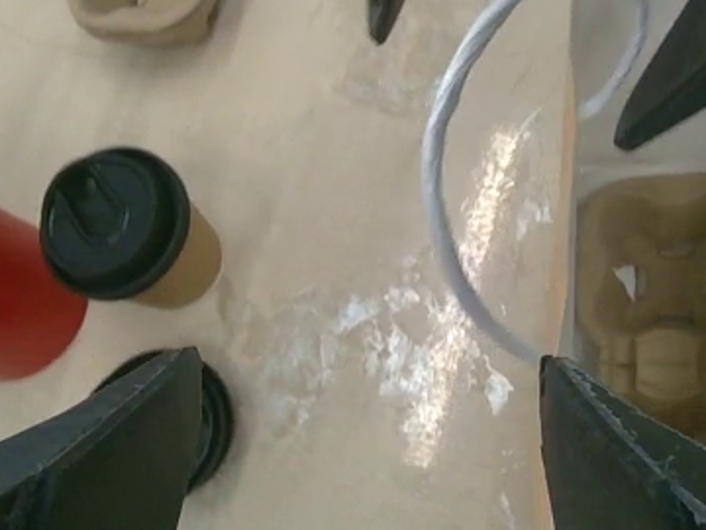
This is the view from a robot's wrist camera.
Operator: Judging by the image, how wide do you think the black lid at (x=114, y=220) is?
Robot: 8.3 centimetres.
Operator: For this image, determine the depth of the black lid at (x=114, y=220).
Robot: 41.5 centimetres.
